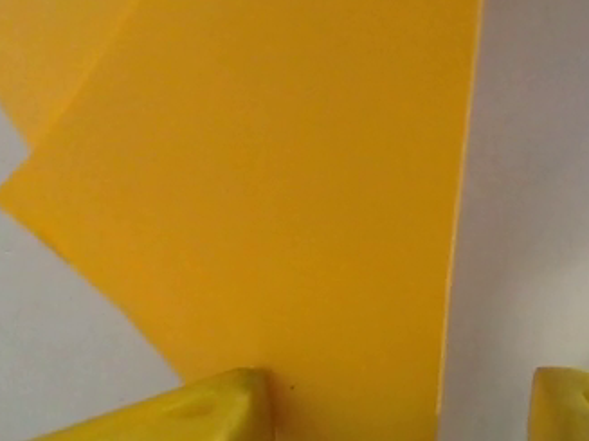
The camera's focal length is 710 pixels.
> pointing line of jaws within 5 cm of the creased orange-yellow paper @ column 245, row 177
Yes.
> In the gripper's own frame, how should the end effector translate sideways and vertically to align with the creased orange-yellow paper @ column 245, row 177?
Left 2.1 cm, then up 2.6 cm.
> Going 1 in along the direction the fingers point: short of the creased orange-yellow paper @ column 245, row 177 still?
No.
